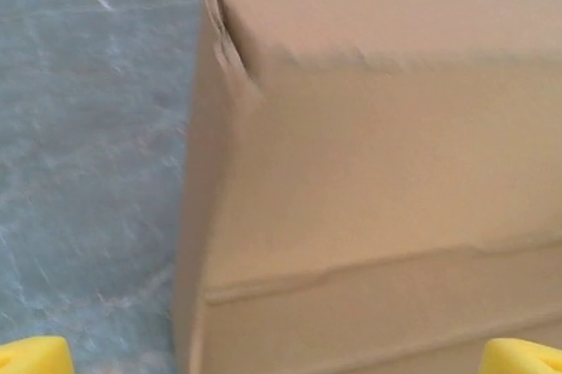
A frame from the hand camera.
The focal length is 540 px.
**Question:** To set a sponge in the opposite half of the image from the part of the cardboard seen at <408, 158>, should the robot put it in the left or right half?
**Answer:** left

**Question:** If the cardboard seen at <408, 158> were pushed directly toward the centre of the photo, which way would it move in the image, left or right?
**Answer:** left

